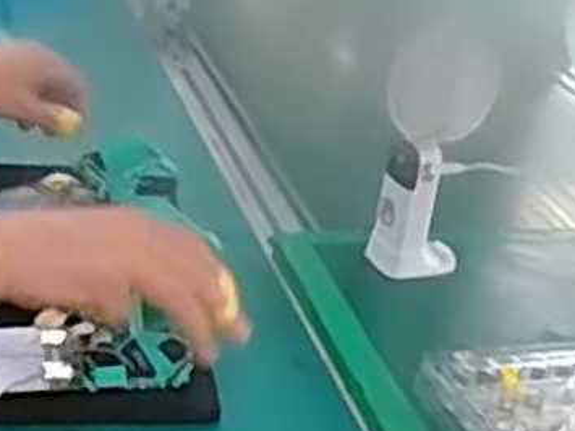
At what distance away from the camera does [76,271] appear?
0.63 metres

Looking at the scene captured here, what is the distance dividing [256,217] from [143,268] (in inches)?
11.98

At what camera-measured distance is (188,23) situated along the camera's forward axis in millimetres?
1387

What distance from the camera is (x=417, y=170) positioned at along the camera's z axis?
0.82 m

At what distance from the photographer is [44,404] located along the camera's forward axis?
2.248 feet

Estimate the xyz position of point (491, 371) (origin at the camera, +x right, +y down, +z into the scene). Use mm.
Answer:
(122, 94, 725)

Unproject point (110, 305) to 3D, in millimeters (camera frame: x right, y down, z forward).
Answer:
(-96, 49, 645)

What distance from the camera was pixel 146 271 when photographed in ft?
2.12

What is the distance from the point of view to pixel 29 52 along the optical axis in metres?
0.93

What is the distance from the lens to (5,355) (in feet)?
2.31

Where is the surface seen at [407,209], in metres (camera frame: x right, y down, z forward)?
(0.082, -0.004, 0.837)

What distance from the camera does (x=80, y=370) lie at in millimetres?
696

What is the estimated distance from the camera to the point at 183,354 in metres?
0.70
